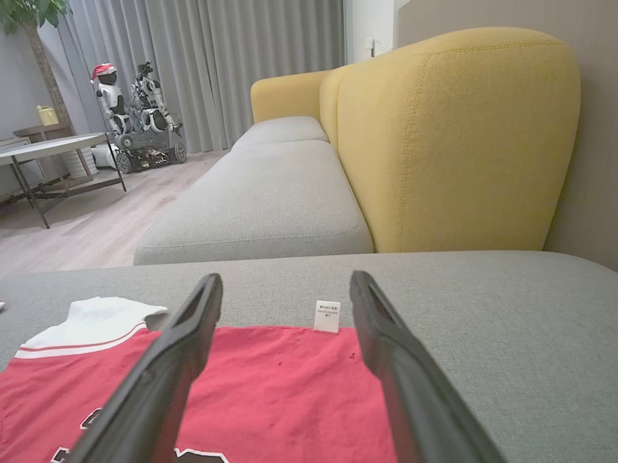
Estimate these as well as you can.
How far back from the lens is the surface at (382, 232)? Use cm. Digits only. 70
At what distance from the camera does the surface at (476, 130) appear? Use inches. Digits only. 22
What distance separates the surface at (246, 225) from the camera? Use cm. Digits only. 73
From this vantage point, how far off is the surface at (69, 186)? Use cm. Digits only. 261
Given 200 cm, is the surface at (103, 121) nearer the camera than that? no
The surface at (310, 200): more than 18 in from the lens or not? yes
